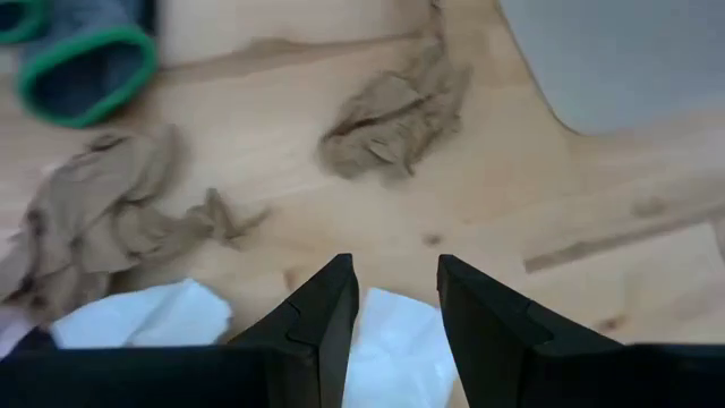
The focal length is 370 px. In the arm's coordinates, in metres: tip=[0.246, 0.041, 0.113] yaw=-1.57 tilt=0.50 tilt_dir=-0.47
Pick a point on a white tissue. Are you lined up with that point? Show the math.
White tissue: pixel (391, 351)
Spot straight below the gripper: (336, 256)
Error right in the picture ≈ 0.032 m
Error up in the picture ≈ -0.056 m
Picture right, in the arm's axes = (cos(yaw), sin(yaw)) = (cos(-1.57), sin(-1.57)) = (0.001, -1.000)
Picture up, in the arm's axes = (-sin(yaw), cos(yaw)) = (1.000, 0.001)
Move = error right × picture right + error up × picture up = 0.032 × (0.001, -1.000) + (-0.056) × (1.000, 0.001) = (-0.056, -0.032) m
Goal = tip + move = (0.246, 0.041) + (-0.056, -0.032) = (0.190, 0.009) m
Length of the move = √((-0.056)² + (-0.032)²) = 0.064 m
Lined up (within 0.02 m)? 0.064 ≥ 0.02, so no
